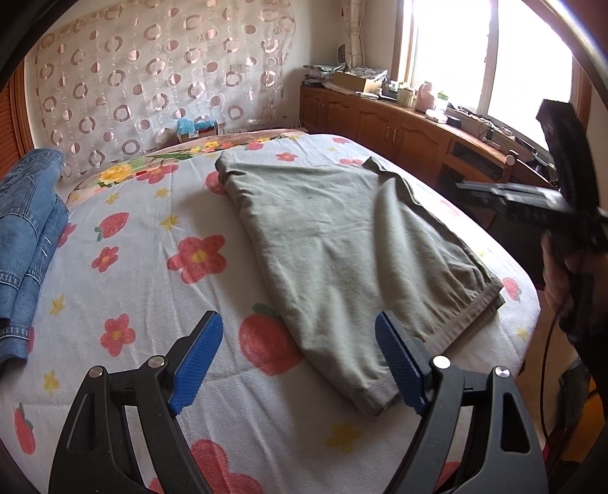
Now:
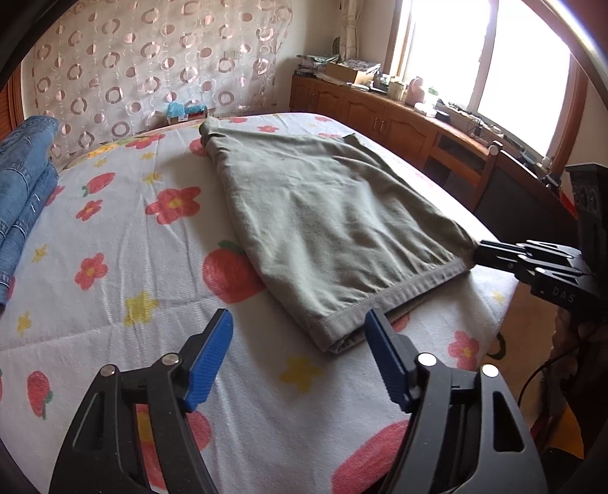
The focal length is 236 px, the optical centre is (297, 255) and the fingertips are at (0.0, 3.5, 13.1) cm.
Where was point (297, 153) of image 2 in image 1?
[322, 184]
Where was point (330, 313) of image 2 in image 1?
[372, 383]
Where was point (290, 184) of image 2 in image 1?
[321, 232]
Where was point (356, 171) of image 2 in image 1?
[382, 207]
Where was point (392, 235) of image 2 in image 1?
[422, 281]
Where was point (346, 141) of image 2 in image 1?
[367, 167]
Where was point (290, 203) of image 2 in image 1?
[324, 255]
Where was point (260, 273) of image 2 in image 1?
[301, 346]
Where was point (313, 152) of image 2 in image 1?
[337, 183]
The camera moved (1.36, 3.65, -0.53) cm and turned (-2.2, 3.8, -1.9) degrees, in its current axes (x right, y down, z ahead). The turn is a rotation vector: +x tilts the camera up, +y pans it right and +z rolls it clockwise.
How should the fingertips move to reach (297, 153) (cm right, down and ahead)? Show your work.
Match in image 1: (322, 184)
Lens distortion: too large to triangulate
Estimated depth ~ 24.6 cm
Right of the camera ~ -0.1 cm
Down from the camera ~ -11.5 cm
Offset = (right, down, depth) - fingertips = (-0.1, -11.5, 24.6) - (0.0, 3.5, 13.1) = (-0.1, -15.0, 11.5) cm
Between the fingers? no
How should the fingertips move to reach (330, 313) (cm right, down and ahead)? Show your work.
Match in image 1: (372, 383)
Lens distortion: too large to triangulate
Estimated depth ~ 12.1 cm
Right of the camera = (x - centre x) * depth / focal length = (330 - 297) * 12.1 / 236 = 1.7 cm
Down from the camera = (y - centre y) * depth / focal length = (313 - 255) * 12.1 / 236 = 3.0 cm
Offset = (right, down, depth) - fingertips = (1.7, 3.0, 12.1) - (0.0, 3.5, 13.1) = (1.7, -0.5, -1.0) cm
Between the fingers? yes
